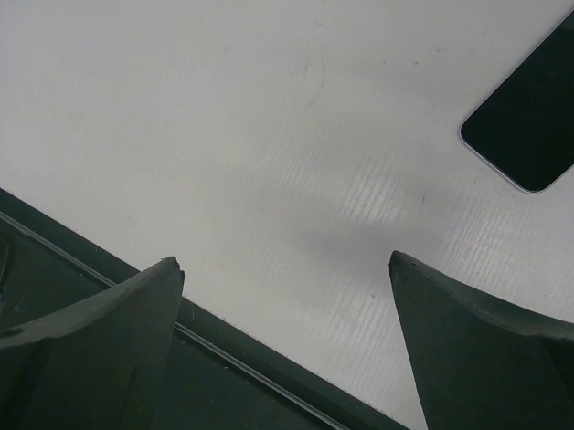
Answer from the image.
[request] Checking: how far is the point at (182, 353) from my camera right now, in m?
[reply] 0.34 metres
[request] What's the straight distance from the point at (280, 159) over to the point at (214, 85), in m?
[reply] 0.09 metres
[request] I need to know: is the point at (409, 47) nearer the camera than the point at (459, 418) is? Answer yes or no.
[reply] No
[request] Give the depth of the point at (214, 85) relative to the camera. In m, please.
[reply] 0.32 metres
[request] Determine the additional camera distance of the point at (280, 159) over the point at (543, 276). In m, please.
[reply] 0.06 metres
